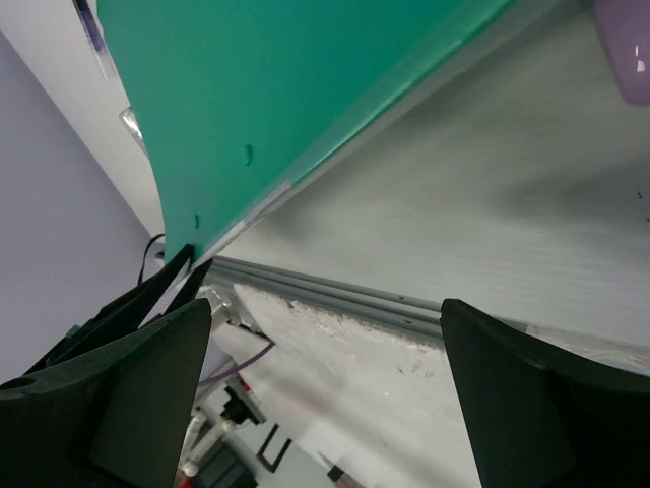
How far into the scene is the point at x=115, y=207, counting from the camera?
78.0 cm
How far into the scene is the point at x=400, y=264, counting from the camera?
24.4 cm
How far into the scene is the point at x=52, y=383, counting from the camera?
7.3 cm
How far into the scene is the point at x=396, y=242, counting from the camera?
23.3 cm
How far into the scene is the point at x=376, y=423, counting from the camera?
45.0 cm
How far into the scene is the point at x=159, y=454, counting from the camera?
10.4 cm
